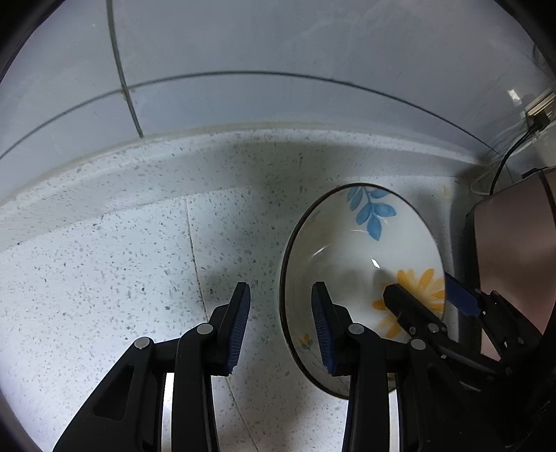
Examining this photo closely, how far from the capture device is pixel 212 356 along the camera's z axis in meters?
0.060

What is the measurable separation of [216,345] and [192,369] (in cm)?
1.5

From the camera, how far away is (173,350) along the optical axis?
0.062m

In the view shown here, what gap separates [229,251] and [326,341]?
12.1 centimetres

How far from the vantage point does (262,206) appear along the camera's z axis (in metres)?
0.195

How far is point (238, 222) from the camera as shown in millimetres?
186

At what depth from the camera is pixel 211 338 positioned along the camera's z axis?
68 mm

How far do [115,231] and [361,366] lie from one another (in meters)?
0.216

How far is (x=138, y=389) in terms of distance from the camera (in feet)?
0.133

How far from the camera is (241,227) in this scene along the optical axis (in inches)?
7.28

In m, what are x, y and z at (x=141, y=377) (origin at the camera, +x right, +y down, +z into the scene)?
(-0.043, 0.045, 0.046)

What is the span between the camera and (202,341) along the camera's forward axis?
0.215 feet

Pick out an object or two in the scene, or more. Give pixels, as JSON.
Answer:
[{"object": "white bowl", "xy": [351, 254]}, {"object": "brown appliance", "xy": [518, 250]}, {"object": "black cable", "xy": [537, 116]}]

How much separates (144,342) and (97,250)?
156 mm

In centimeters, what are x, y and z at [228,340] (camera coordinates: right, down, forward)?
(-1.8, 3.8, 6.9)
